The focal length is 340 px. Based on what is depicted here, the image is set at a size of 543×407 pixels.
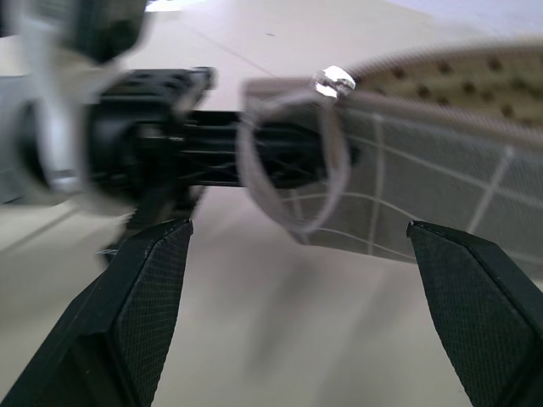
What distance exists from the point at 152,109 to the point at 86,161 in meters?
0.031

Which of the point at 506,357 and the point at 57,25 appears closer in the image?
the point at 506,357

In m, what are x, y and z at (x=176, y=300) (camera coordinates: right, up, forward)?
(-0.024, -0.025, 0.088)

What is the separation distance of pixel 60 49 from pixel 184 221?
3.05 inches

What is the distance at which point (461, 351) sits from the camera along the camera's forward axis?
75 mm

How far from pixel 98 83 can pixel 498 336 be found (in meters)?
0.145

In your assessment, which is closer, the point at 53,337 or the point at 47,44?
the point at 53,337

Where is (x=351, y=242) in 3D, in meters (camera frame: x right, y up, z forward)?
(0.043, -0.020, 0.172)

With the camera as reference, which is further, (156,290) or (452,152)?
(452,152)

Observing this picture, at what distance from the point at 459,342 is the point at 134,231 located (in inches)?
3.71

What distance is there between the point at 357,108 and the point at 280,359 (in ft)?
0.402

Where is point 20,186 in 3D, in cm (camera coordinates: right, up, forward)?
(-9.8, 0.7, 13.1)

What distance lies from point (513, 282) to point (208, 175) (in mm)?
109

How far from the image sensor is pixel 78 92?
0.119 metres

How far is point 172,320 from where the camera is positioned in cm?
8.3

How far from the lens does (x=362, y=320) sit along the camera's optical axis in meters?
0.173

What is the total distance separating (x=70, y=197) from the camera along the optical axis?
0.433ft

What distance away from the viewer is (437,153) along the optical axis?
11.7 cm

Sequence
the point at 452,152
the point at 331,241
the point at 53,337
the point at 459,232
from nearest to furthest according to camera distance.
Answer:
the point at 53,337, the point at 459,232, the point at 452,152, the point at 331,241

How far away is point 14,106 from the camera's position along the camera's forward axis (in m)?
0.122

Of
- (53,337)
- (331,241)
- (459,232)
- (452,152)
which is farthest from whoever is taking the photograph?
(331,241)

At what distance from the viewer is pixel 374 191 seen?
141mm

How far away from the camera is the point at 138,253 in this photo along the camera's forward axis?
7.2 centimetres
